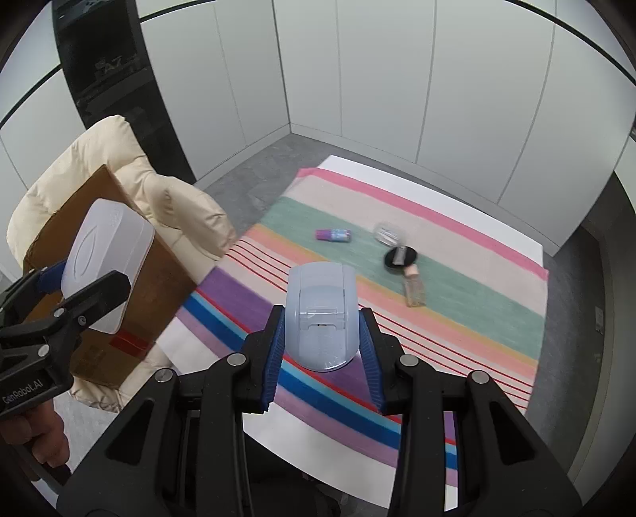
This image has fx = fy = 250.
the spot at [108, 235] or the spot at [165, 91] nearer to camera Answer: spot at [108, 235]
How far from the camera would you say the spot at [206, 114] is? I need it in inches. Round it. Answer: 40
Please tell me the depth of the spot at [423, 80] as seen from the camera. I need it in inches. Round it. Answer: 31
